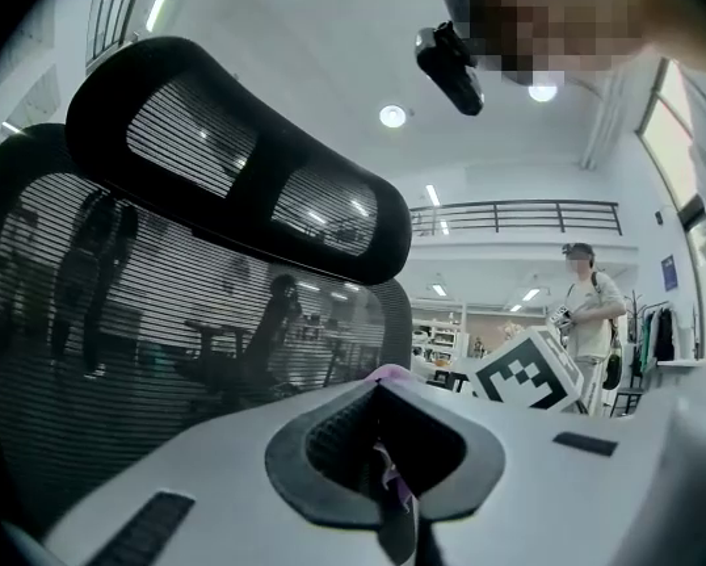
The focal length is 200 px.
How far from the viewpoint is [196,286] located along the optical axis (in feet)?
0.46

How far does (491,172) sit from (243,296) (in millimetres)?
4935

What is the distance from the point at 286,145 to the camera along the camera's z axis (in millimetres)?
175

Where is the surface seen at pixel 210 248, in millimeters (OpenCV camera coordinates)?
(-121, -29, 150)

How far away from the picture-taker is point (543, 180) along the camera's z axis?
260.2 centimetres

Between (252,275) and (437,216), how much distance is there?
14.216 ft

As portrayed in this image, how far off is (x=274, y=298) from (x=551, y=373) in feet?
0.77

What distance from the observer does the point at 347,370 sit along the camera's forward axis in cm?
21.9

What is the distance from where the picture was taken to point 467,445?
4.4cm

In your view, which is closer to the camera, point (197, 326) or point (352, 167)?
point (197, 326)

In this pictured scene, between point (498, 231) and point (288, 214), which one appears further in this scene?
point (498, 231)

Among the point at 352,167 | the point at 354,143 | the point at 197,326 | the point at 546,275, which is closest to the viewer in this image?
the point at 197,326

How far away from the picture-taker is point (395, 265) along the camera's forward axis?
0.773ft

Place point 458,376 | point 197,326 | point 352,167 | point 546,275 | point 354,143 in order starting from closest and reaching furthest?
1. point 197,326
2. point 352,167
3. point 458,376
4. point 546,275
5. point 354,143

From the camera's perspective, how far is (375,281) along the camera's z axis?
236mm

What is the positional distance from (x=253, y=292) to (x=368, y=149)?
5.33 meters

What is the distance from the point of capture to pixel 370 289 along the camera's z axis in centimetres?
26.2

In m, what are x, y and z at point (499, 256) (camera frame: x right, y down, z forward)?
(2.436, -0.457, 2.760)

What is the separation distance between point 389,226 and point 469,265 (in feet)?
12.29

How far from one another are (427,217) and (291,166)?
4323 millimetres

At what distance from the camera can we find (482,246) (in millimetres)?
2952

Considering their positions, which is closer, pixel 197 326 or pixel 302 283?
pixel 197 326

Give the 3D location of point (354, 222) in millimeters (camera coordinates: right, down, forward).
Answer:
(1, -68, 216)
